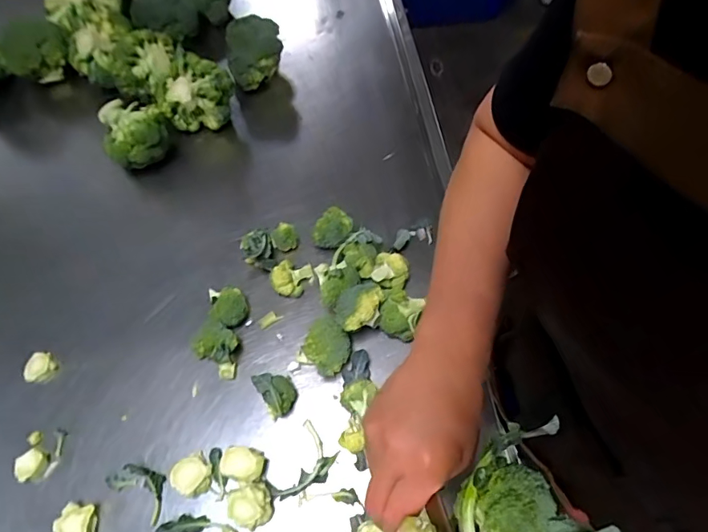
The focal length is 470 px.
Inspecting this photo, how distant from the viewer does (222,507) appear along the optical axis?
0.569m

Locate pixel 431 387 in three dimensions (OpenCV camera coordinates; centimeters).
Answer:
(5.2, 8.1, 30.7)

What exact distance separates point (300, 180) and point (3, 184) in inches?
19.75

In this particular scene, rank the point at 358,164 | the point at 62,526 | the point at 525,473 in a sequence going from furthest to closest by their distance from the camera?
the point at 358,164 → the point at 62,526 → the point at 525,473

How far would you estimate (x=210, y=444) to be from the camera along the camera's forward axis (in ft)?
1.999

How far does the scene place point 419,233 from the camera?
734mm

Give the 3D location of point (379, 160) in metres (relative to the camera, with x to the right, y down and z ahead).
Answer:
(0.044, -0.180, 0.810)

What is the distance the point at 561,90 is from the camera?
0.831 feet

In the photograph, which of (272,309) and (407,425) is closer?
(407,425)

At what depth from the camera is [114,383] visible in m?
0.652

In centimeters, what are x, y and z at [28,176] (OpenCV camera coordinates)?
(-55.3, -15.1, 80.2)

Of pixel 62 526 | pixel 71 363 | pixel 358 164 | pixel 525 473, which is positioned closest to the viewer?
pixel 525 473

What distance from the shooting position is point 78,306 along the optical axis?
71.1cm

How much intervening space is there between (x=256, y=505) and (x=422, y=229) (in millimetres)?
447

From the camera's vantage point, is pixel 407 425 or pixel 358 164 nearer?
pixel 407 425

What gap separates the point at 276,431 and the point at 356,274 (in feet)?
0.775

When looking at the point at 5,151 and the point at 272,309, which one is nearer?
the point at 272,309

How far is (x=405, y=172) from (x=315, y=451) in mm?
482

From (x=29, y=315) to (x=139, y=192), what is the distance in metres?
0.252

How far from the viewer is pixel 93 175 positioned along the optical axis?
78.5cm

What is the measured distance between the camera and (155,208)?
2.534 feet

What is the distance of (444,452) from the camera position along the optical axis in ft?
0.916

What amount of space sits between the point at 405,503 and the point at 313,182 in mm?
589
